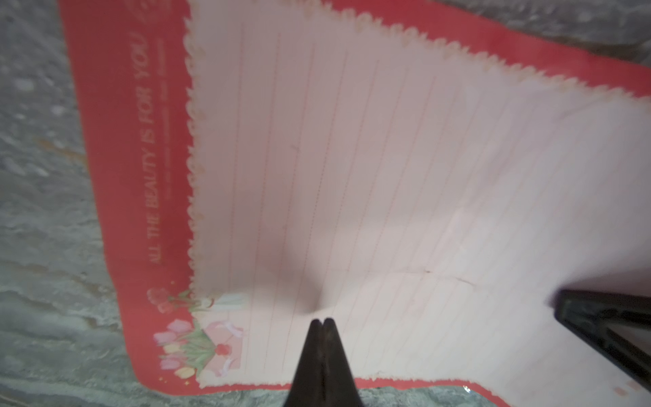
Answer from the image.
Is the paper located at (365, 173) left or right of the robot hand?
Right

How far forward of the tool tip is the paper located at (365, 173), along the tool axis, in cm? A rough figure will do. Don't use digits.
One centimetre

